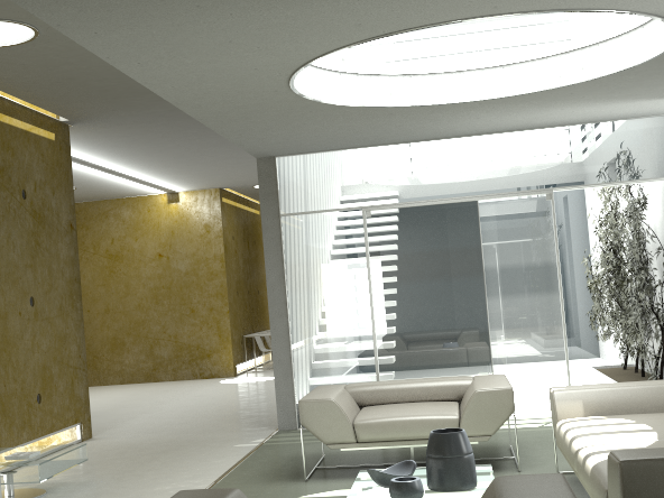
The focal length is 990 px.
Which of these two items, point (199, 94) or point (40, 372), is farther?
point (40, 372)

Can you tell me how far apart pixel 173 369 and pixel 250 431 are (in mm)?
7635

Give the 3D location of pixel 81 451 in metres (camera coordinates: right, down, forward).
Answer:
(-1.90, 1.54, 7.42)

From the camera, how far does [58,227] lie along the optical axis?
9841mm

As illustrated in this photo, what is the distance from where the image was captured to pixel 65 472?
8.06 meters

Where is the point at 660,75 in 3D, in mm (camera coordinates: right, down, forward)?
(2402, -1272, 7524)

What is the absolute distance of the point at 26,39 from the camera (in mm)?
7063

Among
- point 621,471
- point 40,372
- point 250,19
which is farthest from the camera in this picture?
point 40,372

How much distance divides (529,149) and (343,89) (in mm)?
2784

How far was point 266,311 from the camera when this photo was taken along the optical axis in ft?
67.5

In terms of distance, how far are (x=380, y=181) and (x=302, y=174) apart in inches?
30.4

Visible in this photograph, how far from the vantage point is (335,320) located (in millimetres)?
9725

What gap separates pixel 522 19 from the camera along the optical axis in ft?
21.6

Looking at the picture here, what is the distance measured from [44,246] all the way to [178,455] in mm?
2491

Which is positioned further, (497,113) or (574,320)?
(574,320)

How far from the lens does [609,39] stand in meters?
7.22

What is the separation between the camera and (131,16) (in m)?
4.73

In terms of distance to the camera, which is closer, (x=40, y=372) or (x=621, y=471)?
(x=621, y=471)

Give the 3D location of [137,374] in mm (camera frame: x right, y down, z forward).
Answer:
(-3424, 2201, 17277)

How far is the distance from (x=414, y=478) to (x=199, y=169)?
10142mm

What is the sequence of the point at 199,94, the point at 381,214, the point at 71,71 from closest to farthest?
the point at 199,94
the point at 71,71
the point at 381,214

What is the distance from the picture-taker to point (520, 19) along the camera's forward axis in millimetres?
6595

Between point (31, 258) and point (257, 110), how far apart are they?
9.99 feet
